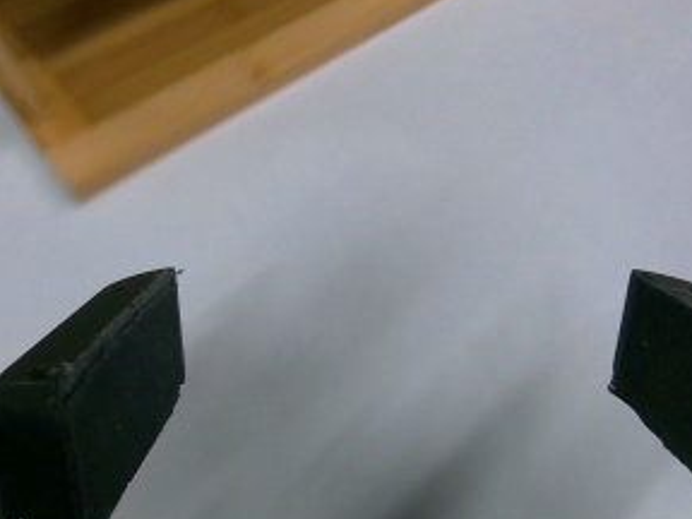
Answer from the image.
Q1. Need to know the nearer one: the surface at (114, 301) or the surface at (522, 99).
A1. The surface at (114, 301)

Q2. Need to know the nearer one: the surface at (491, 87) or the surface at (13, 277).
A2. The surface at (13, 277)

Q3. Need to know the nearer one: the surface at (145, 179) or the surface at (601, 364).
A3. The surface at (601, 364)

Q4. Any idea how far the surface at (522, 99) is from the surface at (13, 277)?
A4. Roughly 7.6in

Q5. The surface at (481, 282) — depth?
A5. Roughly 6.5in

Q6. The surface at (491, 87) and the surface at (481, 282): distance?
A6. Roughly 3.5in

